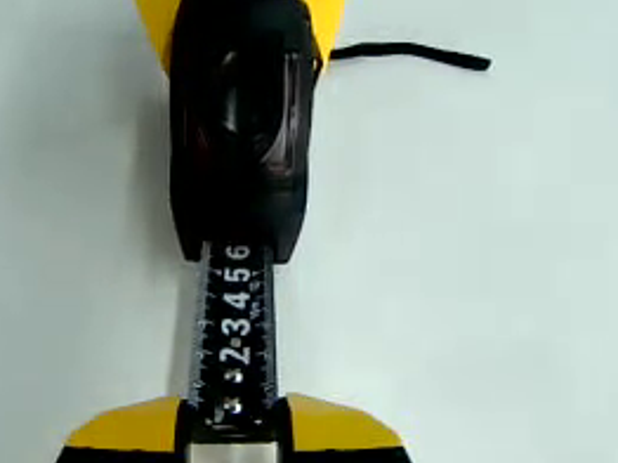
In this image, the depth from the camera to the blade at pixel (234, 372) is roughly 12.3 cm.
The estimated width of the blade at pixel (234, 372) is 2.1 cm.
